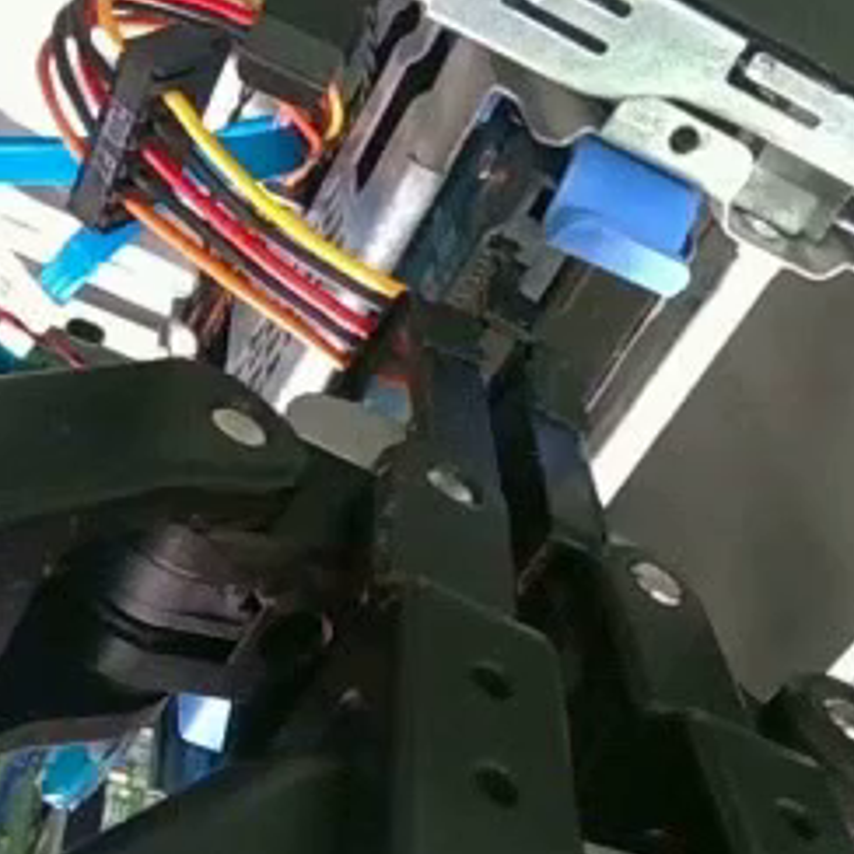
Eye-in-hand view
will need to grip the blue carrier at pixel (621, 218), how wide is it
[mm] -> 16 millimetres
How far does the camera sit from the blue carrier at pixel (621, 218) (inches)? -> 6.0 inches
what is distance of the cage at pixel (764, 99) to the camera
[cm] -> 13.6 centimetres
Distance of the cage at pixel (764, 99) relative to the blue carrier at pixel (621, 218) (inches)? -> 0.9 inches
